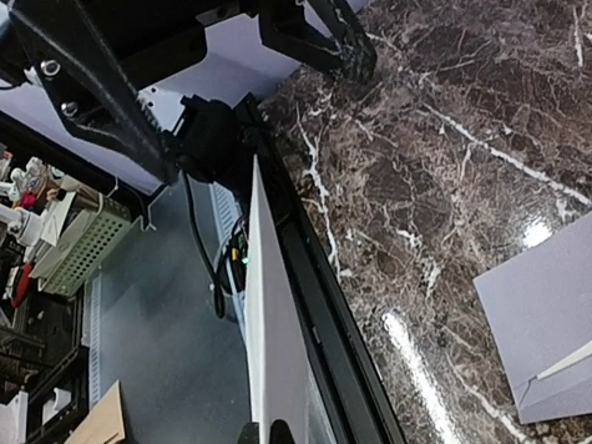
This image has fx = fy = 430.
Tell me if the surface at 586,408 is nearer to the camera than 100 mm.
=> No
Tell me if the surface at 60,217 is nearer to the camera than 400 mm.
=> No
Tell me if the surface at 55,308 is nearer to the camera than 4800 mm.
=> Yes
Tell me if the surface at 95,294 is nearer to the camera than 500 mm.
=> No
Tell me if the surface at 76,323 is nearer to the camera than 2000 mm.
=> Yes
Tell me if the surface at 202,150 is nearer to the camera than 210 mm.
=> No
